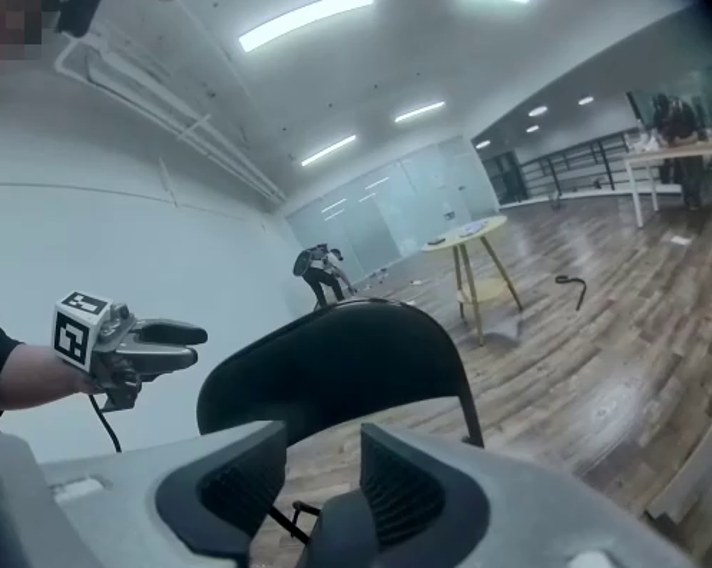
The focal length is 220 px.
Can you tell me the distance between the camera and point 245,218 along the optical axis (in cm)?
299.1

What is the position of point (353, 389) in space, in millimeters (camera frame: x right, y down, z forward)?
(-1, 140, 266)

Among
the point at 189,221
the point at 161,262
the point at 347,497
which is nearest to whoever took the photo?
the point at 347,497

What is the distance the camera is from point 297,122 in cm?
352.0

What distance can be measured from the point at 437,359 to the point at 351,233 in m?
5.02

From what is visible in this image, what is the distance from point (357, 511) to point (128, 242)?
66.38 inches

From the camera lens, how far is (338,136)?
15.041 ft

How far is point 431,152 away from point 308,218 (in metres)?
3.33

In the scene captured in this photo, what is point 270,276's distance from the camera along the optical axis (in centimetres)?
288.6

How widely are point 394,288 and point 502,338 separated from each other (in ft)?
7.06

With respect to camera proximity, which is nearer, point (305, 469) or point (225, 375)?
point (225, 375)

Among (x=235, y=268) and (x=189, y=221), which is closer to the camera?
(x=189, y=221)

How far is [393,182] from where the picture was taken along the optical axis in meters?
4.95

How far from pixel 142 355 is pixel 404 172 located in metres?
5.64

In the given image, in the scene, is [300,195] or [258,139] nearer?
[258,139]

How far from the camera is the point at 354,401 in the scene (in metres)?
0.27

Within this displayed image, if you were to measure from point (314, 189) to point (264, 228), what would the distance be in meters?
1.84

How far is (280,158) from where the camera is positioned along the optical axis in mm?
4178

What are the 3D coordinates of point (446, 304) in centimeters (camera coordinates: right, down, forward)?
(91.7, 18.7, 214.7)

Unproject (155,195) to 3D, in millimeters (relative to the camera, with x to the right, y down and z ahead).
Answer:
(-1551, -784, 1259)

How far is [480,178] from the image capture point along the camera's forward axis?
16.331ft

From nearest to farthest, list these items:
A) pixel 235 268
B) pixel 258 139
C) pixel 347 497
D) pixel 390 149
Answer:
pixel 347 497
pixel 235 268
pixel 258 139
pixel 390 149

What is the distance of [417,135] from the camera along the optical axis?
4.73m
